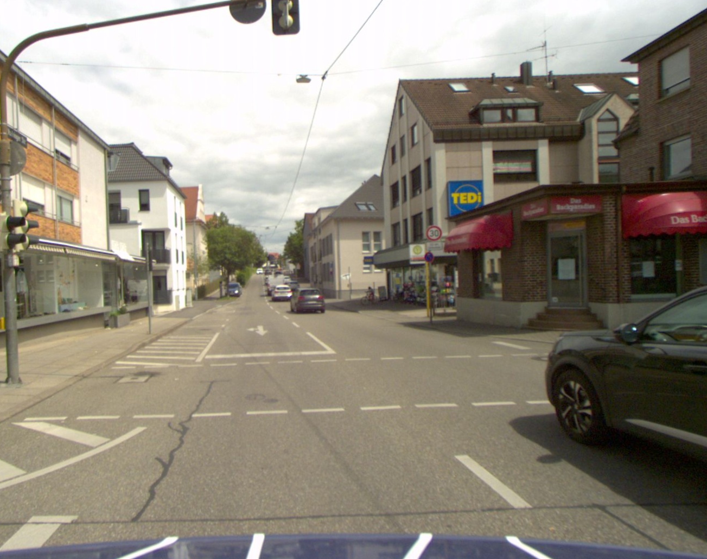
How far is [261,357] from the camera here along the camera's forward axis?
11.7 meters

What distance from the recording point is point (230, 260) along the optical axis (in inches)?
2058

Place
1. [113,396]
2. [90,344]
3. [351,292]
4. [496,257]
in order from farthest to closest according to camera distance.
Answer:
[351,292]
[496,257]
[90,344]
[113,396]

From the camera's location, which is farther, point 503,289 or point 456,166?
point 456,166

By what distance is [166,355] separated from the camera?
12.4m

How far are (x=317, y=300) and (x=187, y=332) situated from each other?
36.9 feet

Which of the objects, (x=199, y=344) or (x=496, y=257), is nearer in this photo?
(x=199, y=344)

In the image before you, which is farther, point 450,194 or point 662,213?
point 450,194

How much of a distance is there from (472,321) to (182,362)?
12.0m

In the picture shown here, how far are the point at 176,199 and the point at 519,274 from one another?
29.4 metres

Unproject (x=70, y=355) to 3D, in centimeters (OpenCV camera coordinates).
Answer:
(-730, 196, 1155)

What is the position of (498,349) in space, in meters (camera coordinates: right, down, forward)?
(3.40, 1.72, 13.02)

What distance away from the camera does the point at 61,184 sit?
20389 mm

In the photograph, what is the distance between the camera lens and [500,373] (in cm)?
972

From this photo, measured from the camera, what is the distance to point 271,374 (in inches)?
376

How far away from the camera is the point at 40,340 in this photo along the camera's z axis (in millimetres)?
13430

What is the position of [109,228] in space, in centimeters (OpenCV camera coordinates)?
(-1427, -298, 2672)

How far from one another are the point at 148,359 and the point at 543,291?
1172cm

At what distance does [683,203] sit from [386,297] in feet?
101

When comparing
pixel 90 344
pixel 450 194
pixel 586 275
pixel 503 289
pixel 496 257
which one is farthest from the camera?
pixel 450 194

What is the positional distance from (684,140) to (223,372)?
18075 mm

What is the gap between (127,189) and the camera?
110ft

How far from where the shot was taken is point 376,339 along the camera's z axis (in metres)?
15.4
